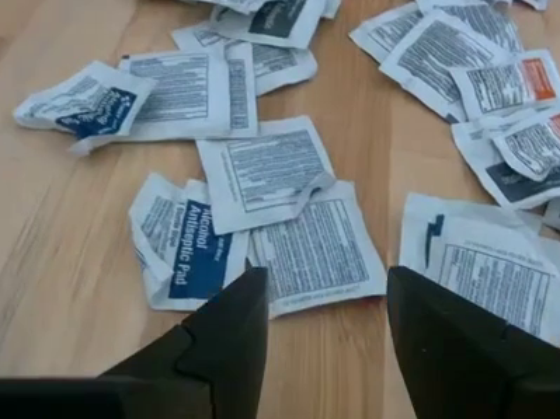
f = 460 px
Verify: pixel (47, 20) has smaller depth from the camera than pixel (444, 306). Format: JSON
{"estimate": false}
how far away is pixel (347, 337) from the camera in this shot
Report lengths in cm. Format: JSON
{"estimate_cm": 15}
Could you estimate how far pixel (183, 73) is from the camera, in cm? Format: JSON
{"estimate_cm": 20}
